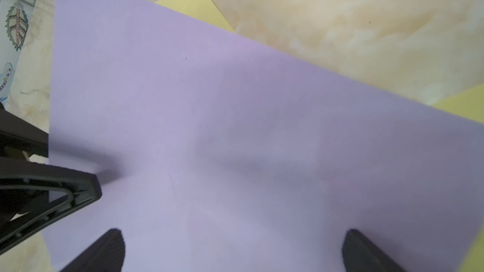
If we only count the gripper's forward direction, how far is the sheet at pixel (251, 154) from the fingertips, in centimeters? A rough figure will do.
4
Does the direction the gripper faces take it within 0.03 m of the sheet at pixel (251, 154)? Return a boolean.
True
